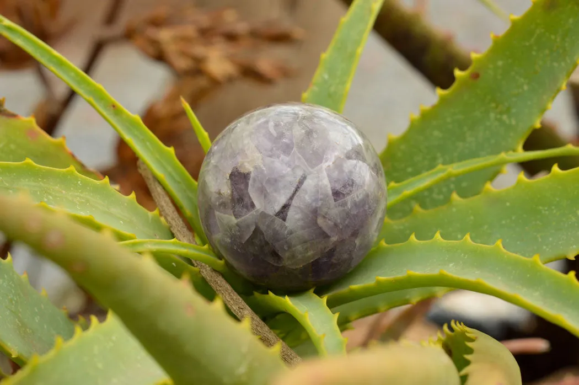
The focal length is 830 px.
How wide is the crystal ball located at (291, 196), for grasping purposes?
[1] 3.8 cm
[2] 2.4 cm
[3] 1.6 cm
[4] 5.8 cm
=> [4]
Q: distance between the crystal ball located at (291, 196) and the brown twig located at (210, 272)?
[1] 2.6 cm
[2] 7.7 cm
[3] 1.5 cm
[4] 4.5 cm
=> [4]
